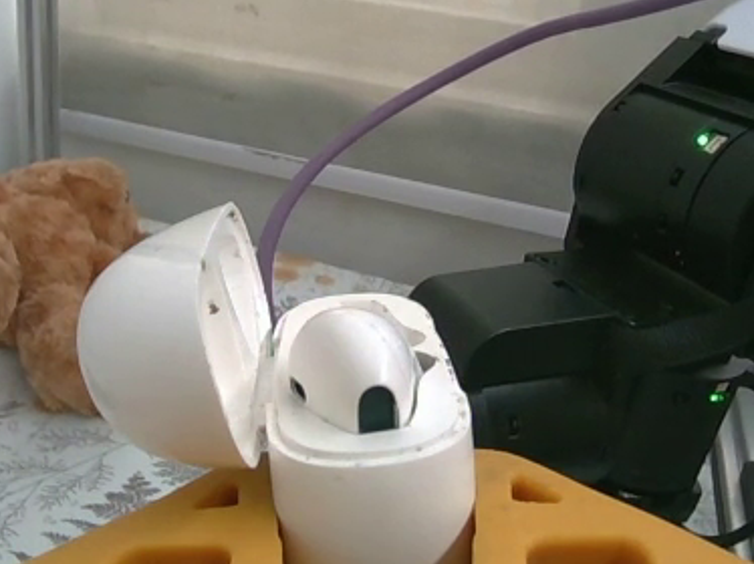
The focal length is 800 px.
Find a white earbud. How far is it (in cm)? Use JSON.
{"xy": [351, 365], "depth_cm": 7.2}
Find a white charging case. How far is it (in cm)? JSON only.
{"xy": [184, 365], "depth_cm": 7.3}
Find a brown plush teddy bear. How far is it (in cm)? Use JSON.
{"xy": [11, 280], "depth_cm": 48.4}
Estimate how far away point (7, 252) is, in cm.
52.9
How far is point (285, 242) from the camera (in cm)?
92.1
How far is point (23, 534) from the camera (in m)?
0.415
